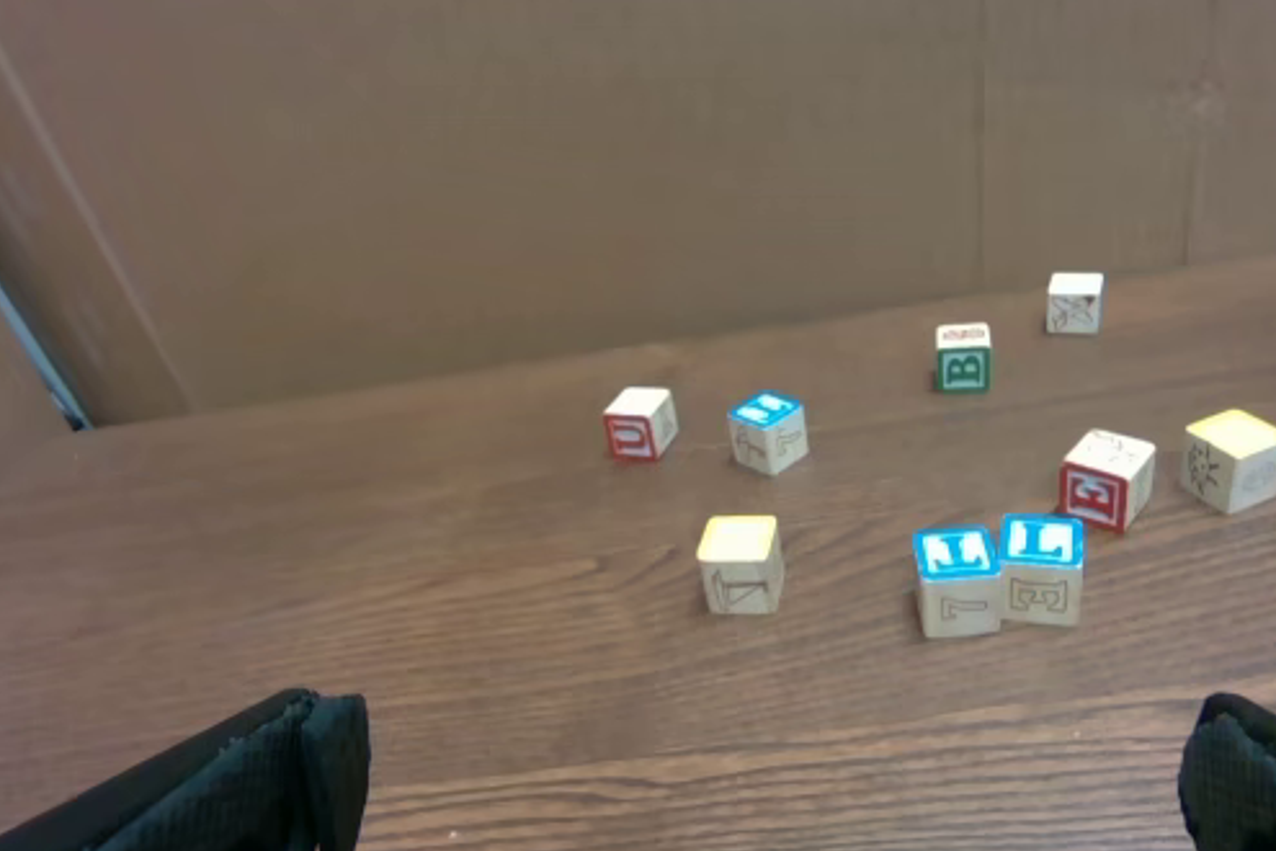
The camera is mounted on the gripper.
the white cube seen at (769, 419) distance to camera: 43.4 centimetres
grip width for the white cube seen at (769, 419): 3.9 centimetres
the blue-faced cube seen at (962, 596) measured width: 2.9 centimetres
